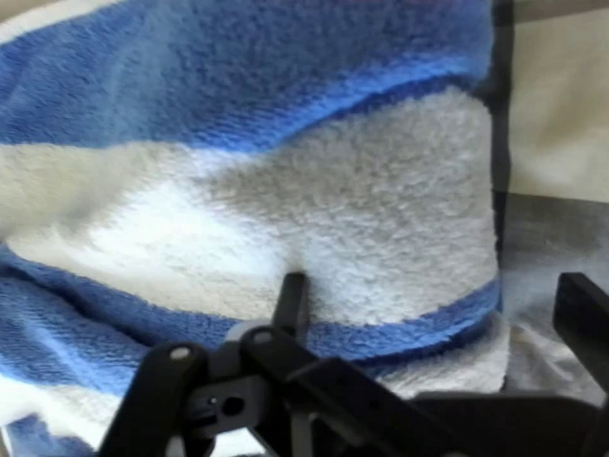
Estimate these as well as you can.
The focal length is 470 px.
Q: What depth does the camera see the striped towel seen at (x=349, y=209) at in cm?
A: Approximately 14.3 cm.
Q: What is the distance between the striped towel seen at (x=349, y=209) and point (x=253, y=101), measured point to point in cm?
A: About 4.3 cm apart.
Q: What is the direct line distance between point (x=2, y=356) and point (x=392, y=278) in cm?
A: Straight line: 20.1 cm.
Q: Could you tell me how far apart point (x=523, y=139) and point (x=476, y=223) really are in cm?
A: About 5.9 cm, straight-line.
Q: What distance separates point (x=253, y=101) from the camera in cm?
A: Approximately 14.1 cm.
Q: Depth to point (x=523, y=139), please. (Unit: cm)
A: It's 18.8 cm away.
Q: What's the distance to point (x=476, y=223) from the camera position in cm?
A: Roughly 15.4 cm from the viewpoint.
